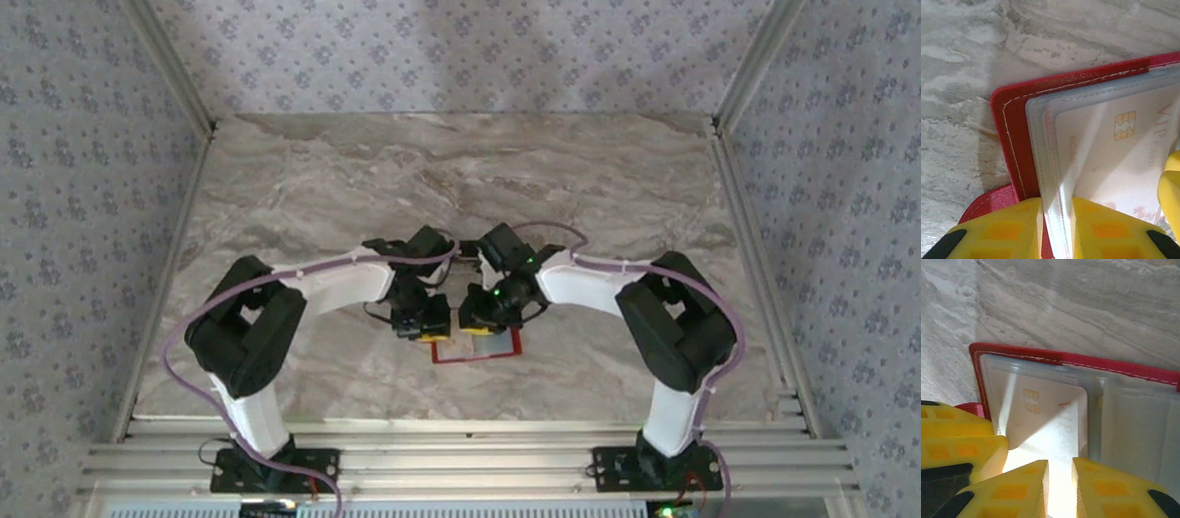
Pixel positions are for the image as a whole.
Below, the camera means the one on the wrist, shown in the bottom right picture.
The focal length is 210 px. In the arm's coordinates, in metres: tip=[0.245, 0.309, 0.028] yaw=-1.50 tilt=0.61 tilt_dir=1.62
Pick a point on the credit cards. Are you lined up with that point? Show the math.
Credit cards: at (1046, 421)
Spot straight below the gripper: (1066, 461)
Error right in the image ≈ -0.011 m
Error up in the image ≈ 0.019 m
Image right, in the arm's axes = (cos(yaw), sin(yaw)) = (cos(-1.50), sin(-1.50)) = (0.071, -0.997)
Image up, in the arm's axes = (-sin(yaw), cos(yaw)) = (0.997, 0.071)
Move = error right × image right + error up × image up = -0.011 × (0.071, -0.997) + 0.019 × (0.997, 0.071) = (0.018, 0.012) m
New position = tip + move = (0.245, 0.309) + (0.018, 0.012) = (0.263, 0.321) m
Length of the move = √(0.018² + 0.012²) = 0.022 m
Lined up (within 0.02 m)? 0.022 ≥ 0.02, so no
